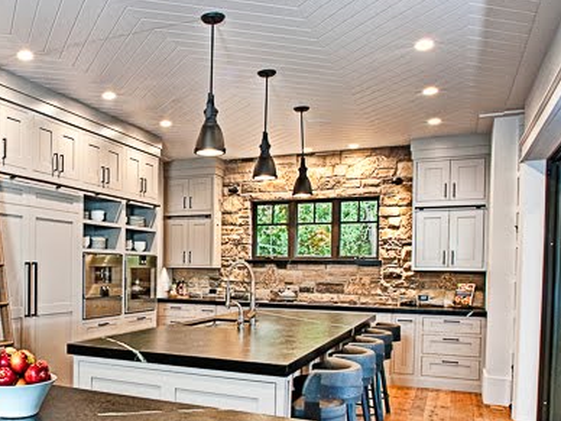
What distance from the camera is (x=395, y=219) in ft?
26.3

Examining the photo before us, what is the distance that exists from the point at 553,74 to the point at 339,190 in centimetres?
394

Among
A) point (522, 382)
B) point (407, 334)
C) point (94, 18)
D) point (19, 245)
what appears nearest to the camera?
point (94, 18)

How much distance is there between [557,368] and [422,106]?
8.13 feet

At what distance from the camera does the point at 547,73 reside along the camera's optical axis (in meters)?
4.75

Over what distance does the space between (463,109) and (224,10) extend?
3.27 m

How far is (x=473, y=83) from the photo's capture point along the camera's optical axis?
5.54 metres

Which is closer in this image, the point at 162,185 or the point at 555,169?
the point at 555,169

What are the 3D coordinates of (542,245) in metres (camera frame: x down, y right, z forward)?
(0.33, 2.03, 5.91)

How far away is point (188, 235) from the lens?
8.23 m

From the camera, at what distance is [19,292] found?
4607 millimetres

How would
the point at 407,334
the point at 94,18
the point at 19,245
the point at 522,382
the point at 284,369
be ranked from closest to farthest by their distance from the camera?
the point at 284,369 → the point at 94,18 → the point at 19,245 → the point at 522,382 → the point at 407,334

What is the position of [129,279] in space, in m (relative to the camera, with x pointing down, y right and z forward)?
(0.74, -1.61, 6.45)

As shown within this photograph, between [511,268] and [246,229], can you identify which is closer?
[511,268]

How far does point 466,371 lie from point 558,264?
194 centimetres

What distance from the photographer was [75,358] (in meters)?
3.35

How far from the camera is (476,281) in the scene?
7.79 meters

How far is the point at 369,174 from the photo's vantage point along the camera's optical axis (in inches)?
321

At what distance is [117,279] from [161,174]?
2.12 m

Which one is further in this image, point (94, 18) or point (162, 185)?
point (162, 185)

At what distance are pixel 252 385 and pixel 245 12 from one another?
83.3 inches

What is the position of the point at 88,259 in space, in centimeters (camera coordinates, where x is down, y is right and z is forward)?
(46, -181, 566)

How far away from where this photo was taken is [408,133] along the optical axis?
24.3ft
